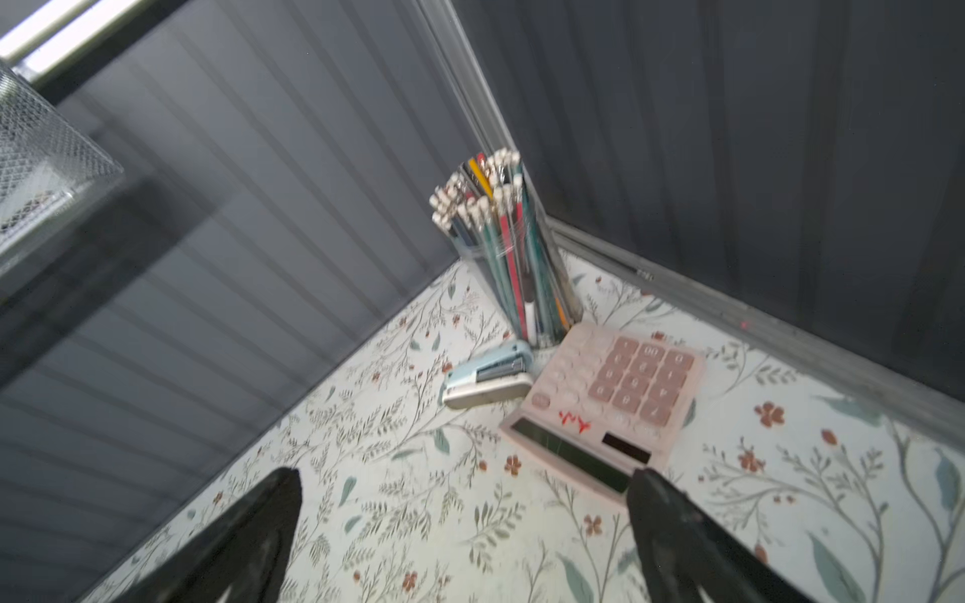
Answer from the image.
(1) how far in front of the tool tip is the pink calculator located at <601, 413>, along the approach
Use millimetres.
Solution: Estimated 142 millimetres.
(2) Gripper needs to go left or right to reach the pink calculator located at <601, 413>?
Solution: right
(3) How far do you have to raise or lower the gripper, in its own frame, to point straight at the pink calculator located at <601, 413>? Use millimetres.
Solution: It's 118 millimetres down.
